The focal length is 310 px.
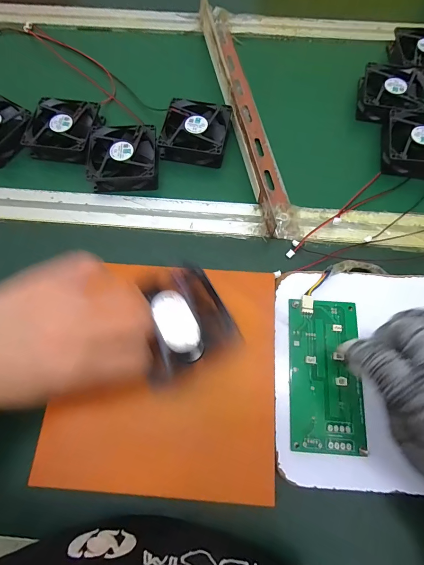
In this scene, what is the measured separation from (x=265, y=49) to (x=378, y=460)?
21.93 inches

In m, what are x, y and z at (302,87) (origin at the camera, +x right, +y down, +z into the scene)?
(0.147, -0.317, 0.498)

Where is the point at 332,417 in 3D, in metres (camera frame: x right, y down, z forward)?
(0.106, 0.119, 0.270)

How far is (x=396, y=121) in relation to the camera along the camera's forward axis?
377mm

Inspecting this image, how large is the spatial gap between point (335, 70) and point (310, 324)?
426mm

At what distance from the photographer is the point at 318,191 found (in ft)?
1.775

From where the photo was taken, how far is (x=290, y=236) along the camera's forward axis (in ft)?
1.150

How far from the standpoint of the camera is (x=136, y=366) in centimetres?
20.4

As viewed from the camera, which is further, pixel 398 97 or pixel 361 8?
pixel 361 8

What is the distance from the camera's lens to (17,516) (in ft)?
0.887

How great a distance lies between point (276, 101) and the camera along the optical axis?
510 mm

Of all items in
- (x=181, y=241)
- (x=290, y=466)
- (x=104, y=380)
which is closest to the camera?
(x=104, y=380)

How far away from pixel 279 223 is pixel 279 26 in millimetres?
352

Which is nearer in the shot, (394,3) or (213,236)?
(213,236)

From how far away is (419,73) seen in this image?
0.410 metres

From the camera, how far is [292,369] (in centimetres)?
28.6

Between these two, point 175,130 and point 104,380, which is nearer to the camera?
point 104,380

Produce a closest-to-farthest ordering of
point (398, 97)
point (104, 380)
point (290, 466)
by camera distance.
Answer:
point (104, 380)
point (290, 466)
point (398, 97)

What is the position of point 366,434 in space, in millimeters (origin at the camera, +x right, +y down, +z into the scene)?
(134, 132, 267)

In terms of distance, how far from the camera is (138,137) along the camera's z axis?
1.232ft

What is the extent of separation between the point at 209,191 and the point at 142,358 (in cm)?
27.6

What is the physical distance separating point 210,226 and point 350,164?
0.304 m

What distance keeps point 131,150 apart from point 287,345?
0.940 ft
